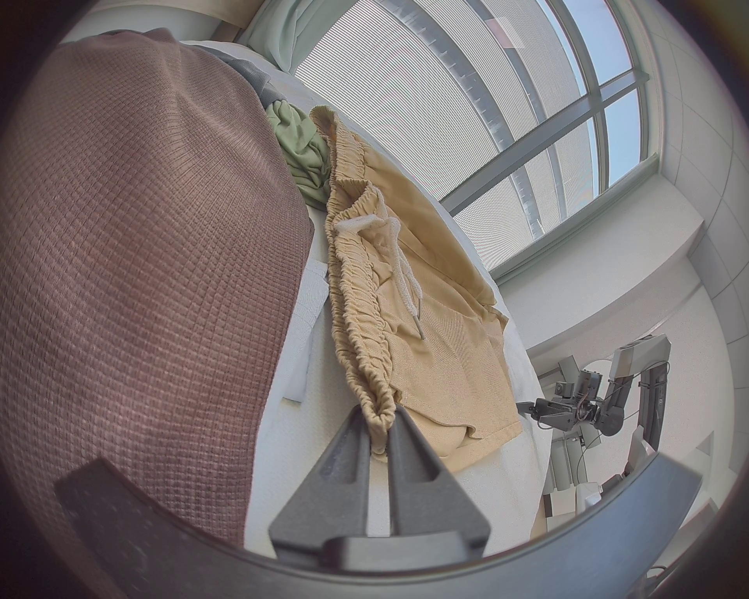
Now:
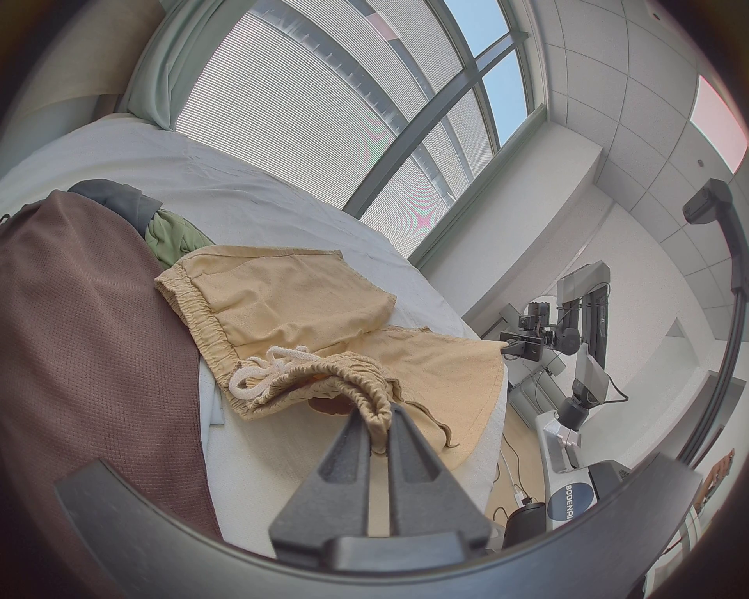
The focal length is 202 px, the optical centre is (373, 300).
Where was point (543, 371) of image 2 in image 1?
[576, 440]
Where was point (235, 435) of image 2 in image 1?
[314, 427]
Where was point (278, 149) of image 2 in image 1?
[383, 133]
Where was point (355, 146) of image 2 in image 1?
[458, 150]
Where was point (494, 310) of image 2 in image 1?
[554, 357]
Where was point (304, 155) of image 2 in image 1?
[407, 146]
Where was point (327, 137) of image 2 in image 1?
[433, 134]
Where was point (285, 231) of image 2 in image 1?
hidden
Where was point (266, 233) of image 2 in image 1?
hidden
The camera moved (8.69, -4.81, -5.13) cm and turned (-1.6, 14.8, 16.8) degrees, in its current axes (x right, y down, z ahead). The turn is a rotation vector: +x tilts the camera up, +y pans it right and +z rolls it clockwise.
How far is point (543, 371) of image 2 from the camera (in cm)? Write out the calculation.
Match in image 1: (576, 440)
Lens distortion: too large to triangulate
Depth by eye ≈ 175.4 cm
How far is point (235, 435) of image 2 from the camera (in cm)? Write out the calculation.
Match in image 1: (314, 427)
Lens distortion: too large to triangulate
Depth by eye ≈ 12.7 cm
